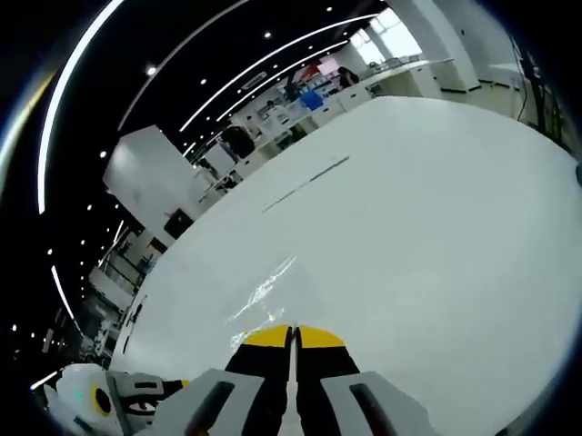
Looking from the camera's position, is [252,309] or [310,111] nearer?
[252,309]

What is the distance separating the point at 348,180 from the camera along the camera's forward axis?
1.275 feet

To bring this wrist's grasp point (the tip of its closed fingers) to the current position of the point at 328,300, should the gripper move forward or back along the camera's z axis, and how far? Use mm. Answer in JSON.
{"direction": "forward", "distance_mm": 95}

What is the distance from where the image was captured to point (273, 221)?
47.4cm

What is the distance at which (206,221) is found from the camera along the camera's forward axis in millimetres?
1026

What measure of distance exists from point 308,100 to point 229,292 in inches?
90.68

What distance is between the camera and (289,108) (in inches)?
79.75

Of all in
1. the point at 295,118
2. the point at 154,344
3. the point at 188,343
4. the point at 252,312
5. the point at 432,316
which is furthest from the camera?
the point at 295,118

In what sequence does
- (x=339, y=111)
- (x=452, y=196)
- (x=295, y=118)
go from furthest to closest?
(x=295, y=118) → (x=339, y=111) → (x=452, y=196)

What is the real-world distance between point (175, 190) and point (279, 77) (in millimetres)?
4449

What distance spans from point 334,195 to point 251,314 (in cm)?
27.4

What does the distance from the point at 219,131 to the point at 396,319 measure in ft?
19.251

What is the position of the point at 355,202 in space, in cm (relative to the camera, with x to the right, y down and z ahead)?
(11.2, -5.5, 32.3)

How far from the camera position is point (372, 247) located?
236 millimetres

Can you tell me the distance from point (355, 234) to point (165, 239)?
3.165 metres

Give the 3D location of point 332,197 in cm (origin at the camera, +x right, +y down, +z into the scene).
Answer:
(8.3, -7.2, 37.9)

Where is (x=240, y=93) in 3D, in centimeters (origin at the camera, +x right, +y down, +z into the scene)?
(-140.7, -388.6, 416.8)

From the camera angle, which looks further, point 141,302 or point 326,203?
point 141,302

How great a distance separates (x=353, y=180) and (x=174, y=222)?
8.561 feet

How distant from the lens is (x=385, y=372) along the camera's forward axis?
0.123m

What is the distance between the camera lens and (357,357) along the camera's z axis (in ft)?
0.496

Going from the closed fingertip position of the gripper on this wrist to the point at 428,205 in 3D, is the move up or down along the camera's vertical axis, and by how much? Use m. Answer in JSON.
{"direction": "up", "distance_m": 0.093}

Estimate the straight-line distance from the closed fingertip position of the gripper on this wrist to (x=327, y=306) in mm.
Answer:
100

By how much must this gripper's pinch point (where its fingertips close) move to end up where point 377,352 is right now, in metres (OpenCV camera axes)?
(0.070, 0.057, 0.015)

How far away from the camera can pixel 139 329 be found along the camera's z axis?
625 mm

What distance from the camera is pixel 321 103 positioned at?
1.878m

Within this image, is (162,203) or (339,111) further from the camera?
(162,203)
